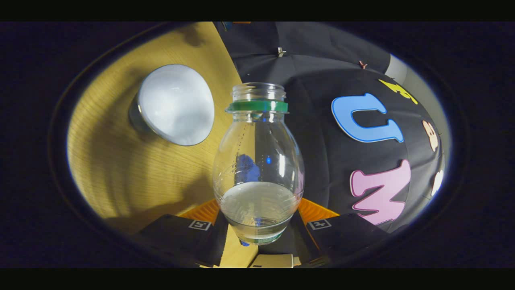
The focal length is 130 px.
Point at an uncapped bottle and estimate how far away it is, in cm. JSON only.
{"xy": [257, 161], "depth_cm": 7.7}
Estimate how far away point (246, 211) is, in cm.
8.3
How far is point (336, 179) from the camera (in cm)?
40.9
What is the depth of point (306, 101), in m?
0.49
